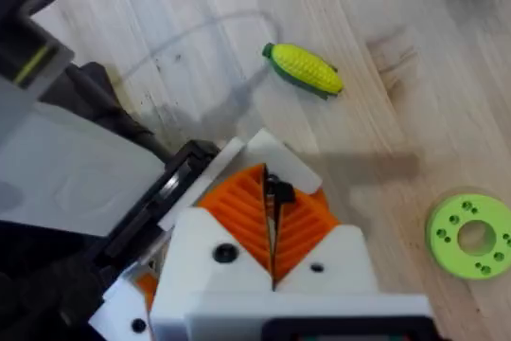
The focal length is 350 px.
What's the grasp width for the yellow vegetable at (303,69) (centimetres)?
Close to 3.6 centimeters.
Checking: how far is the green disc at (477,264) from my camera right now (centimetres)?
About 35.8 centimeters.
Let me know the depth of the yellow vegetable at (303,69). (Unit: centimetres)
36.0 centimeters or so.
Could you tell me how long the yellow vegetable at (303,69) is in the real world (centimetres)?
I'd put the yellow vegetable at (303,69) at 9.2 centimeters.
